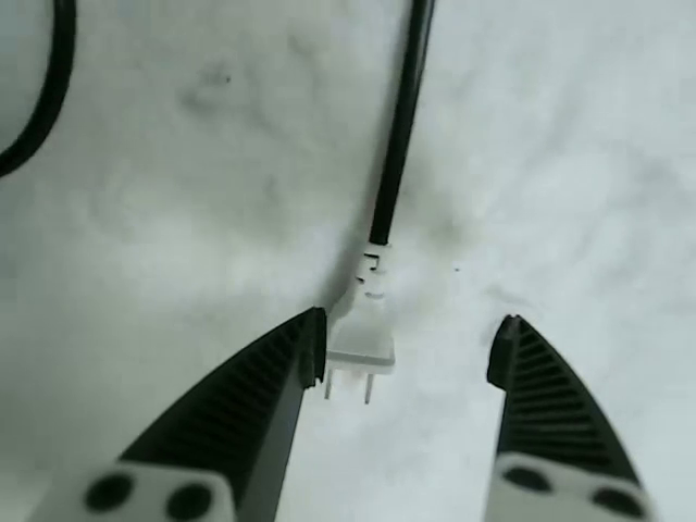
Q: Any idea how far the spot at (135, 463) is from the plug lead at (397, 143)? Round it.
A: 9 cm
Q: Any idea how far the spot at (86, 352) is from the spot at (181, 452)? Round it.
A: 9 cm
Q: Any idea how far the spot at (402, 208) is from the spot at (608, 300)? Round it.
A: 7 cm
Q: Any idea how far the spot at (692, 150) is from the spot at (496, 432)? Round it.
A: 10 cm
